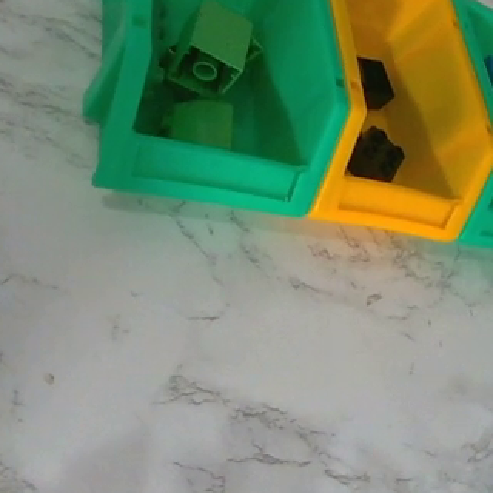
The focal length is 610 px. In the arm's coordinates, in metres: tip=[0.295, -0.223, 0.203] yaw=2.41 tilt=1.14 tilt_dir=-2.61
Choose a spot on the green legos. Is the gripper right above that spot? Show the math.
Green legos: at (213, 53)
Where the gripper would land: (11, 489)
Offset right in the image ≈ 0.041 m
Offset up in the image ≈ 0.206 m
Image right, in the arm's axes = (cos(yaw), sin(yaw)) = (cos(2.41), sin(2.41)) = (-0.744, 0.668)
Image up, in the arm's axes = (-sin(yaw), cos(yaw)) = (-0.668, -0.744)
Move = offset right × image right + offset up × image up = 0.041 × (-0.744, 0.668) + 0.206 × (-0.668, -0.744) = (-0.168, -0.126) m
Goal = tip + move = (0.295, -0.223) + (-0.168, -0.126) = (0.127, -0.349) m
Distance to move = √((-0.168)² + (-0.126)²) = 0.210 m
Lined up (within 0.02 m)? 0.210 ≥ 0.02, so no
